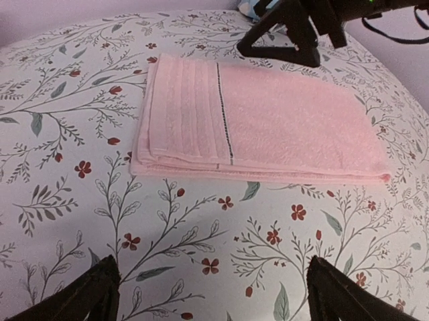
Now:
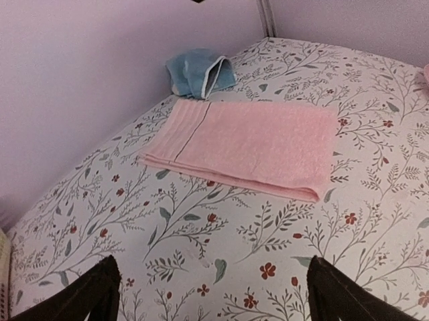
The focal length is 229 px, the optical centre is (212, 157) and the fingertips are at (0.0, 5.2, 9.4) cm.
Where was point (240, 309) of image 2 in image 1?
[261, 241]
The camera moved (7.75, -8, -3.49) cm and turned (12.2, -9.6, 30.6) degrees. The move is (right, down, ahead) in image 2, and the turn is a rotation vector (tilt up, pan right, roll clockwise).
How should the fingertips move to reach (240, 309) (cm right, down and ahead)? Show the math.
Same point in image 1: (261, 241)
Lens distortion: large, but it mostly cancels out here
With the camera's turn undone = (261, 241) rotated by (-12.2, 9.6, -30.6) degrees = (366, 252)
Parallax in x = 366 − 240 = 126 px
Pixels from centre = 366 − 212 = 154 px
Depth = (focal length × move right − pixels from centre × move ahead) / parallax = (229 × 7.75 − 154 × (-3.49)) / 126 = (1774.75 − (-537.46)) / 126 = 2312.21 / 126 = 18.4 cm
Right of the camera ≈ 2.6 cm
Down from the camera ≈ 14.5 cm
Offset = (right, down, depth) − fingertips = (2.6, 14.5, 18.4) − (0.0, 5.2, 9.4) = (2.6, 9.3, 9.0) cm
Would the fingertips close on that exact spot? no
